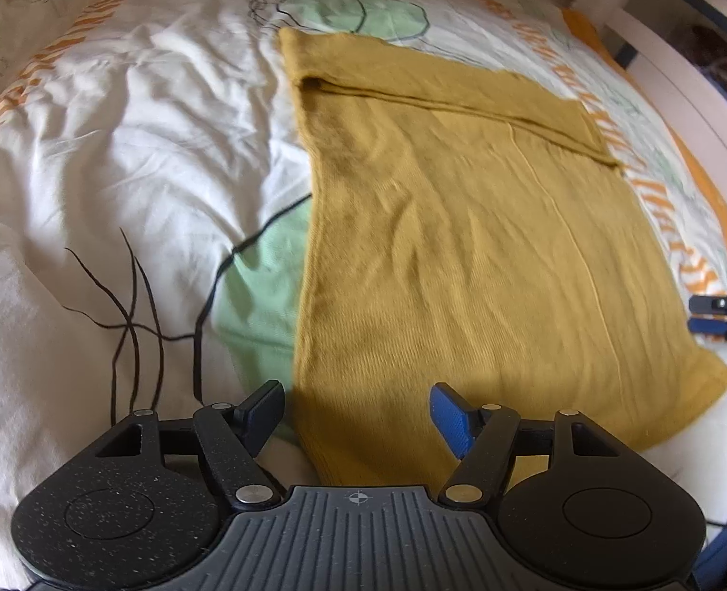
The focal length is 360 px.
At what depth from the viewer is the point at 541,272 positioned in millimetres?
222

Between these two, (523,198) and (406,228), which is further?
(523,198)

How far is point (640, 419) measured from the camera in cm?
18.7

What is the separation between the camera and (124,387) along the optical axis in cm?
10.8

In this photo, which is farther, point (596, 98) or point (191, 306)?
point (596, 98)

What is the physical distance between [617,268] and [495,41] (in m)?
0.470

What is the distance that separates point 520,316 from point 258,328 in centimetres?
14.9

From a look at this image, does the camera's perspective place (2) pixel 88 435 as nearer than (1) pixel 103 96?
Yes

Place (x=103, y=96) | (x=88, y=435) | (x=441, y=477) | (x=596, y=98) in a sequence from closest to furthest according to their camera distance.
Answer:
(x=88, y=435) < (x=441, y=477) < (x=103, y=96) < (x=596, y=98)

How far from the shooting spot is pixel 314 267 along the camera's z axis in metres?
0.180

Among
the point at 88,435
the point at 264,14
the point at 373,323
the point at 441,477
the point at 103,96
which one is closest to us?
the point at 88,435

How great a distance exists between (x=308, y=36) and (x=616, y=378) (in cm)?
42.8

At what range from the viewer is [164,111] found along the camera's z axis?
0.214 meters

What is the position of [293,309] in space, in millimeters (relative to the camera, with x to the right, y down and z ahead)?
(-34, 7, 171)

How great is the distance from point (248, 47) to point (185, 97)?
4.46 inches

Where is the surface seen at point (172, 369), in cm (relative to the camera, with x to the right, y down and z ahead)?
(-8.6, 3.3, 14.1)

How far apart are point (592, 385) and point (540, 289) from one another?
0.073 m

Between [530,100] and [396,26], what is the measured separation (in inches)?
8.58

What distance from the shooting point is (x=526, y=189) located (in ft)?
0.868

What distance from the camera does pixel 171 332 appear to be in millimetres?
152

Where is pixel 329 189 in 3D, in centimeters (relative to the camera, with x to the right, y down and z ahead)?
(-2.0, -6.4, 20.6)

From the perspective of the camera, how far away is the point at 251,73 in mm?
262

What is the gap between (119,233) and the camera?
0.538 ft
